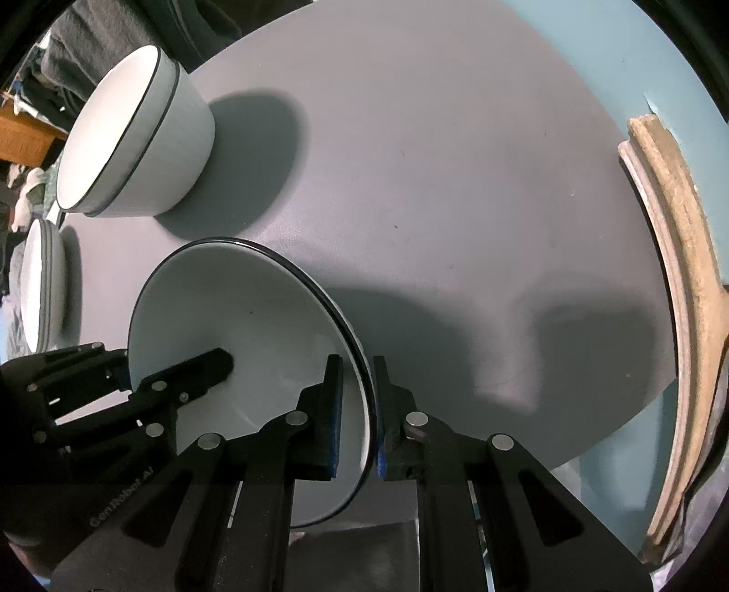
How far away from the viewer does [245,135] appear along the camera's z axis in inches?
5.54

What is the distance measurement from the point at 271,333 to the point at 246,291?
2.5 centimetres

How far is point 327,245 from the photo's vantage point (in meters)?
0.133

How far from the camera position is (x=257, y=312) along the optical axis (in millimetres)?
133

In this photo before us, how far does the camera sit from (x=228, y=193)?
0.144 metres

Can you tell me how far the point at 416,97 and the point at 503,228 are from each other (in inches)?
3.29

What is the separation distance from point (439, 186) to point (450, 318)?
0.062 meters

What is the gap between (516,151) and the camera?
0.114 meters

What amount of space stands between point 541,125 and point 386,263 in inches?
4.74

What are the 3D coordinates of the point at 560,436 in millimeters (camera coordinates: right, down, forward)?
(115, 78, 115)

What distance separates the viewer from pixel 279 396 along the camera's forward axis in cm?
14.4

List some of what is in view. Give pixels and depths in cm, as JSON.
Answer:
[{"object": "stacked bowls", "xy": [137, 137], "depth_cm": 8.2}]

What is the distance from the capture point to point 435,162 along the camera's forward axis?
0.398ft

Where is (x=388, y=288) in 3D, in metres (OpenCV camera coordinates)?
(0.015, -0.004, 0.128)

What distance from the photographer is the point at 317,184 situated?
0.435ft
